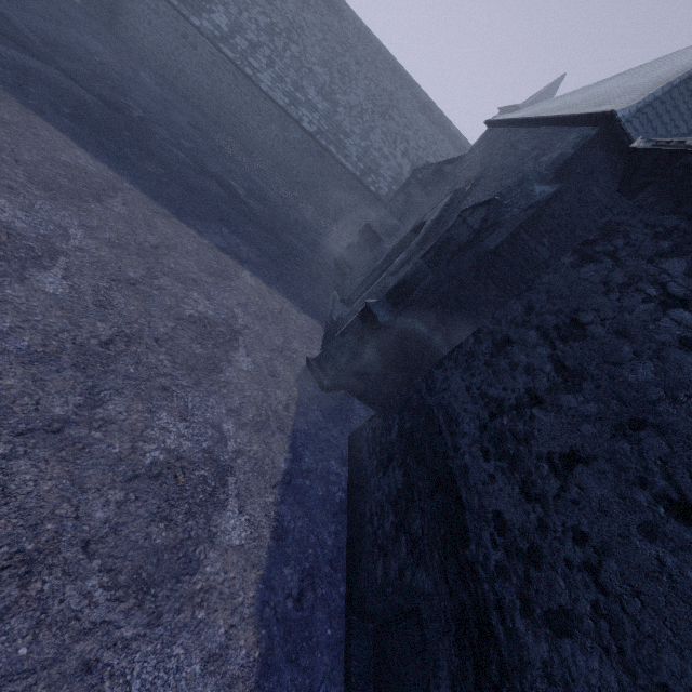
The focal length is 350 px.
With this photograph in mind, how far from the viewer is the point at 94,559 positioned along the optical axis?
361 cm

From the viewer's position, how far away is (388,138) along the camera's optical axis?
2123cm

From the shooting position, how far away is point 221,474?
5191mm

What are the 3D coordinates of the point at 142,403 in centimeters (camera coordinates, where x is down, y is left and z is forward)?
(85, 301, 511)

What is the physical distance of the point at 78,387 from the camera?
4.65 metres

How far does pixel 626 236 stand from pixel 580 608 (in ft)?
15.2

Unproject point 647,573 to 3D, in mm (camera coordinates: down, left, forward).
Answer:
(1777, -2351, 2701)

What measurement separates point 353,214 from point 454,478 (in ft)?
62.7

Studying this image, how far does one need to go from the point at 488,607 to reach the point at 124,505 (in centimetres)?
418

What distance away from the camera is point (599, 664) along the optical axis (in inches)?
104

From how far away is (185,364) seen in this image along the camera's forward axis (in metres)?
6.13

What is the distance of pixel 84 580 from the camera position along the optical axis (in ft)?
11.3

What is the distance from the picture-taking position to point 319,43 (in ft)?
64.9

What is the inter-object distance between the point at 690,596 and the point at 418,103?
1075 inches

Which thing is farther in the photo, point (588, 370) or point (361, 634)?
point (361, 634)

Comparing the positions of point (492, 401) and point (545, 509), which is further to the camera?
point (492, 401)

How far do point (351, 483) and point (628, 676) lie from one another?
15.3 feet

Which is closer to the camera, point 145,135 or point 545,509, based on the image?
point 545,509

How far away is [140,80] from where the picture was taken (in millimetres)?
14914

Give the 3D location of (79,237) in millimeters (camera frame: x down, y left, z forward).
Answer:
(-2038, 4998, 6488)

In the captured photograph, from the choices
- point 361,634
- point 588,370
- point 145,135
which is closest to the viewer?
point 588,370

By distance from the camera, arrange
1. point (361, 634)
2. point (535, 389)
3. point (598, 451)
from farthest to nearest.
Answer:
point (361, 634) → point (535, 389) → point (598, 451)

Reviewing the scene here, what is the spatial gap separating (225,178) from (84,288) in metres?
9.84
